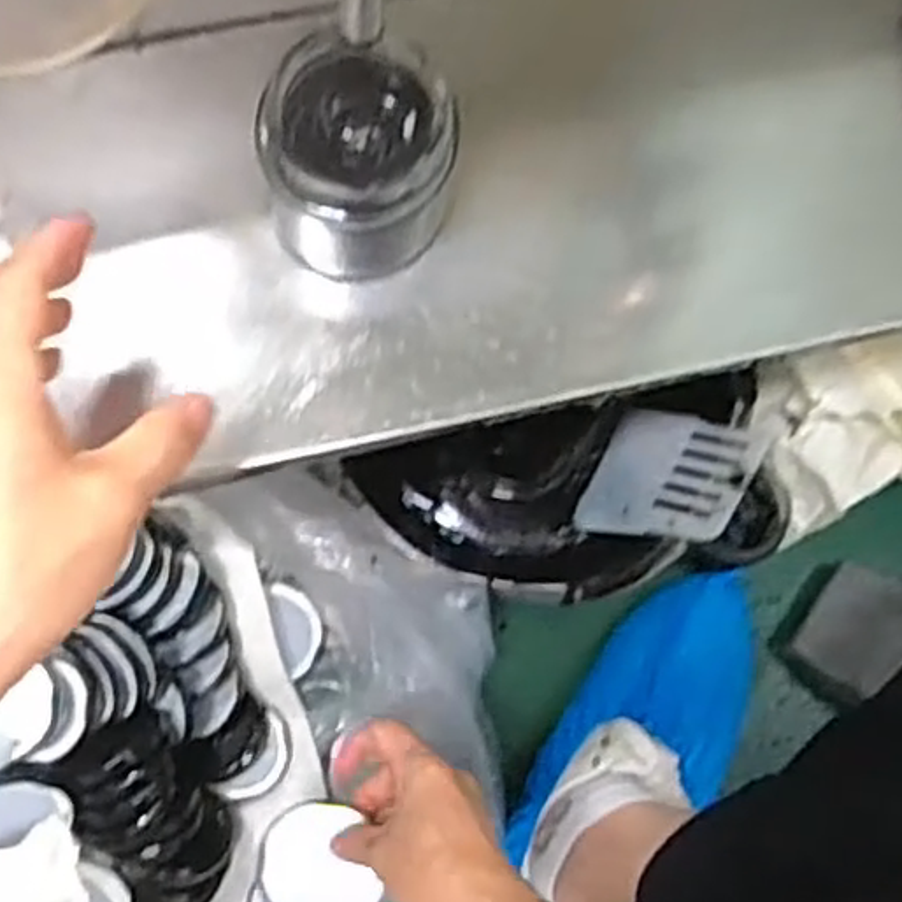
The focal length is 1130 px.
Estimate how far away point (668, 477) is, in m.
0.69
